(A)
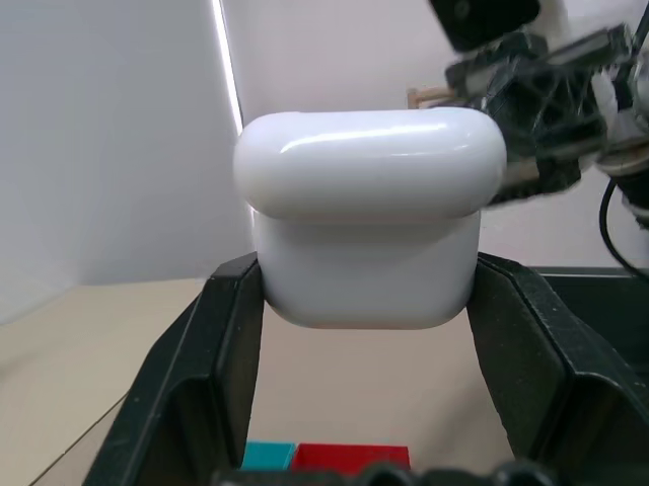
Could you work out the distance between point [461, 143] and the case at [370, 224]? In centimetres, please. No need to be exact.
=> 2 centimeters.
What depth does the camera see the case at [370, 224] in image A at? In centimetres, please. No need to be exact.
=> 8 centimeters.
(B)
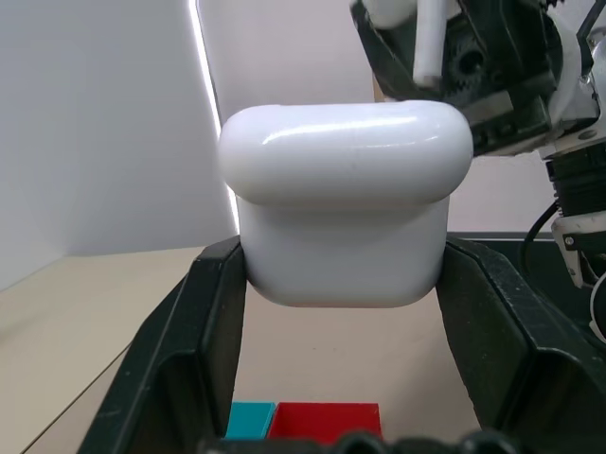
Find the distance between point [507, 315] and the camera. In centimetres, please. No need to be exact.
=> 6 centimeters.
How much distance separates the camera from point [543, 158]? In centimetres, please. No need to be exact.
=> 25 centimeters.
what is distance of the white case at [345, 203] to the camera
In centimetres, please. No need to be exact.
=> 8 centimeters.
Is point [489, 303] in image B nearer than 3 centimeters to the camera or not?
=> No.
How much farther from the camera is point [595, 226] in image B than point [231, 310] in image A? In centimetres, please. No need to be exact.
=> 17 centimeters.
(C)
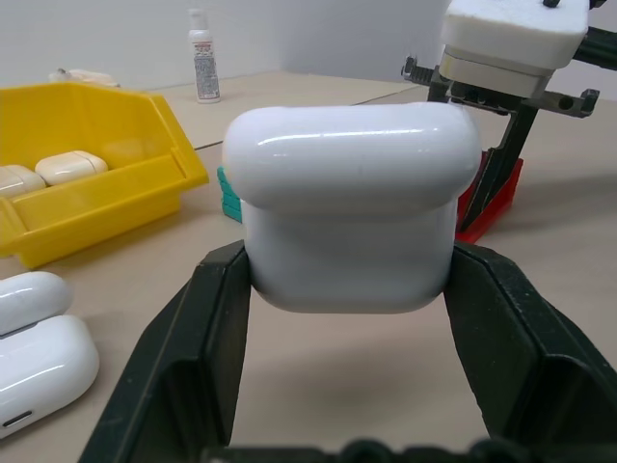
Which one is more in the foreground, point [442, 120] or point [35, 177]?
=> Point [442, 120].
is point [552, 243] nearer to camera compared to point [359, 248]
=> No.
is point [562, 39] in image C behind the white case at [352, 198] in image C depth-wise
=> Yes.
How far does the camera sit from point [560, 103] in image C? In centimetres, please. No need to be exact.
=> 18 centimeters.
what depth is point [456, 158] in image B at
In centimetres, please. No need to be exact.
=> 7 centimeters.
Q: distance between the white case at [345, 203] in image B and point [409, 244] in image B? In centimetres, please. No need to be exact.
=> 2 centimeters.
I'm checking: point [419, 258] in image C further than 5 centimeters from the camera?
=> Yes.
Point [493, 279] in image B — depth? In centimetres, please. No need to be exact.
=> 7 centimeters.
